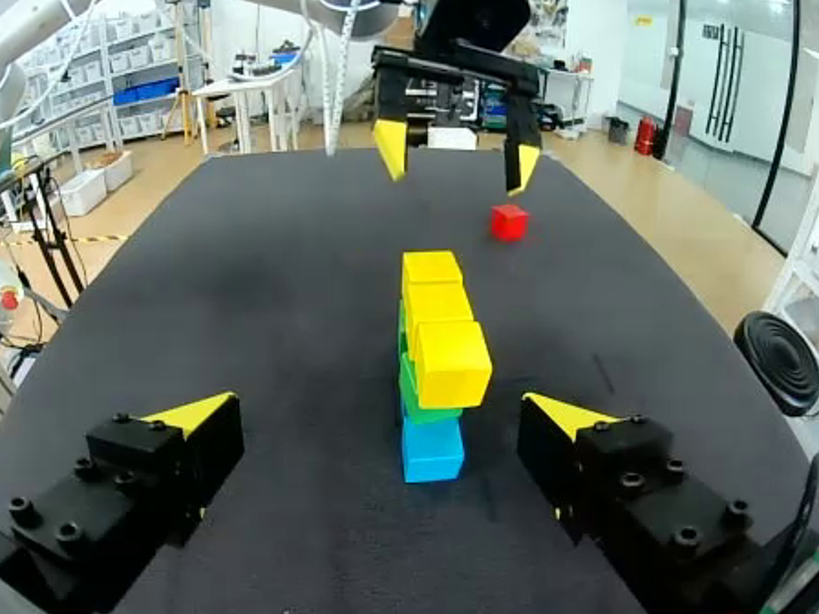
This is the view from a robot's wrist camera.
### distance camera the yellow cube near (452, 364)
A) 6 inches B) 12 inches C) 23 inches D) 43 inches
A

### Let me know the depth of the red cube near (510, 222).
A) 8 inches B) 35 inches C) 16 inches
C

